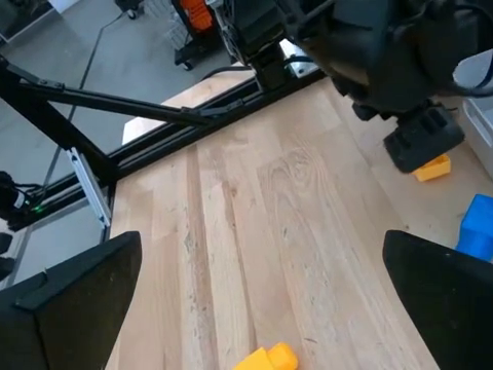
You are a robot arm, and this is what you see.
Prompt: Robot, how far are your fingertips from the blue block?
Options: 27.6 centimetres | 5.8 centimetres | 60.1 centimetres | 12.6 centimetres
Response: 27.6 centimetres

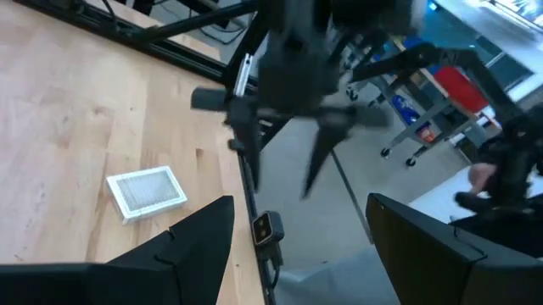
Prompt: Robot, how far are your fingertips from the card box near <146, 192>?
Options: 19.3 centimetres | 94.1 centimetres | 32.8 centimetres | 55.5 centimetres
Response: 32.8 centimetres

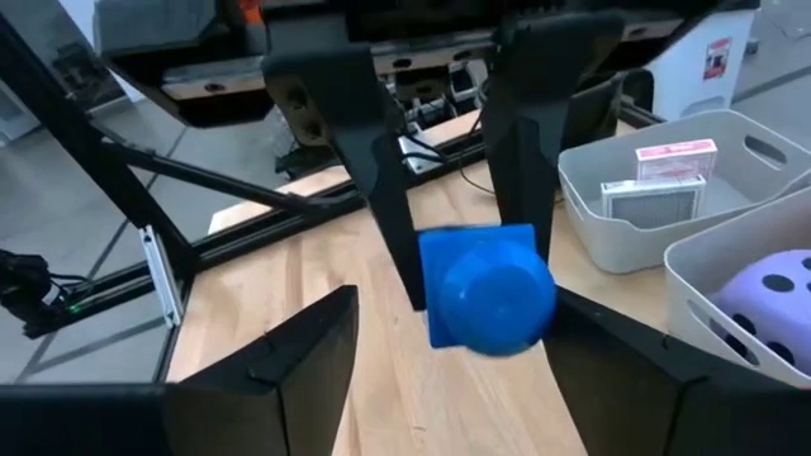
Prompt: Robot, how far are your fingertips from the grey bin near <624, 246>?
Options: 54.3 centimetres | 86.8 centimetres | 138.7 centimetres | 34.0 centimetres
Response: 34.0 centimetres

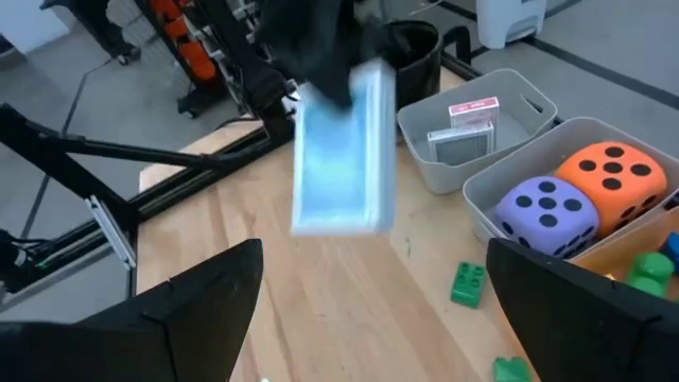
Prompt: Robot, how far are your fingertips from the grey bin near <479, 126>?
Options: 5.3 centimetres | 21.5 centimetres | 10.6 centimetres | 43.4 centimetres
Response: 43.4 centimetres

